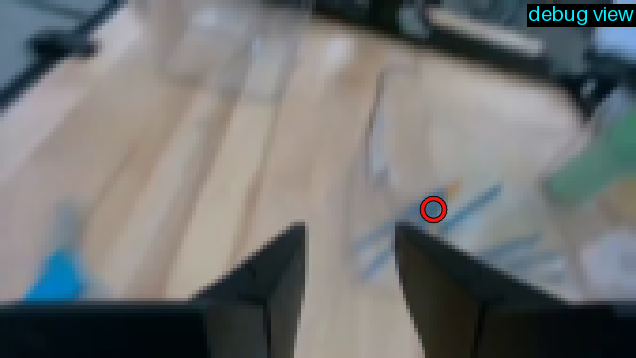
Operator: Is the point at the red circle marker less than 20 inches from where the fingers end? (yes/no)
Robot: Yes
